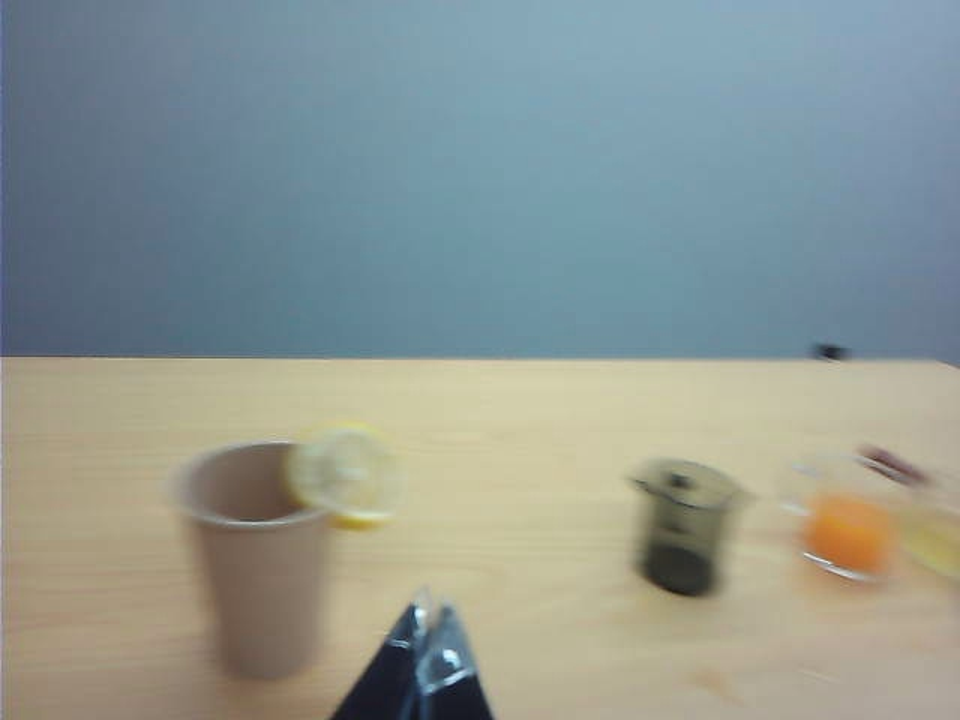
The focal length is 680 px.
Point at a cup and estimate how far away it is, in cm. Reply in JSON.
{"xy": [261, 543], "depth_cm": 28.6}
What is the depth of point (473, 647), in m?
0.35
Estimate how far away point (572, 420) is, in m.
0.63
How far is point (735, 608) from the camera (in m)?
0.40
